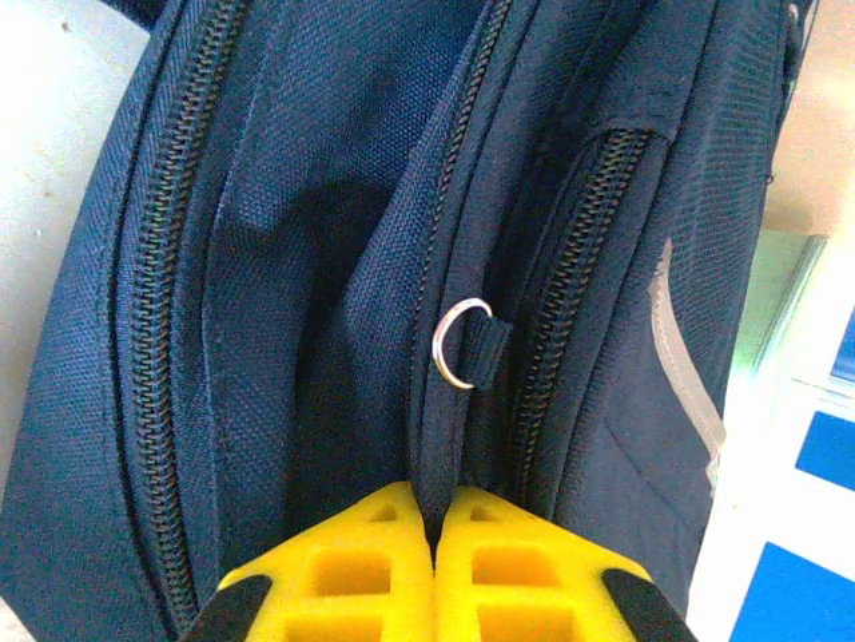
Facing the same way as the lens, would the black zip teeth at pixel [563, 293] be off to your left or right? Answer: Right
Sorting the image centre and the black zip teeth by x ascending, which comes first, the object or the centre? Answer: The centre
